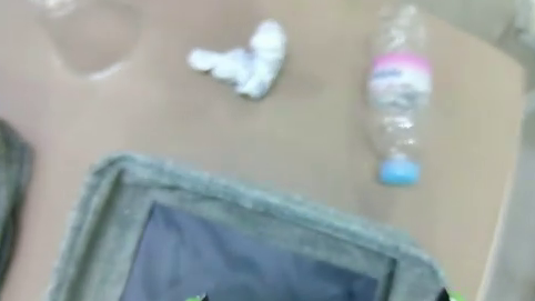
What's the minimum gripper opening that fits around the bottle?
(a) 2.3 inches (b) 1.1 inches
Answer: a
